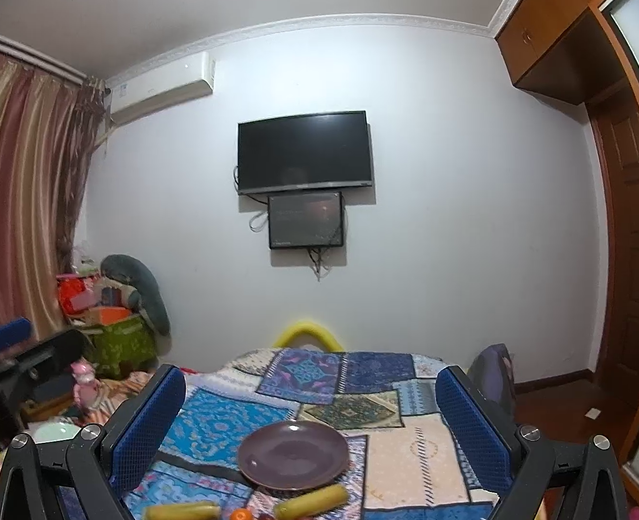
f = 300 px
Can you tell how far the spot at pixel (x=502, y=277) is from the camera, in m?
1.50 meters
How far is the spot at pixel (x=108, y=108) from me, looking through this camera, in m?
1.75 meters
What's the depth of the spot at pixel (x=243, y=111) in this frame, in m?
1.63 meters
Measured from the camera, is the spot at pixel (x=250, y=206) farther than the spot at pixel (x=384, y=453)? Write 1 for yes and 0 for no.
1
Work out how far the spot at pixel (x=537, y=117) is from the camera's viewpoint. [m]
1.43 meters
How far from the camera would you say the spot at pixel (x=341, y=148) is, in m?
1.52 meters
What's the length of the vector from the spot at pixel (x=341, y=148) to the spot at pixel (x=250, y=206), in m?
0.60 meters
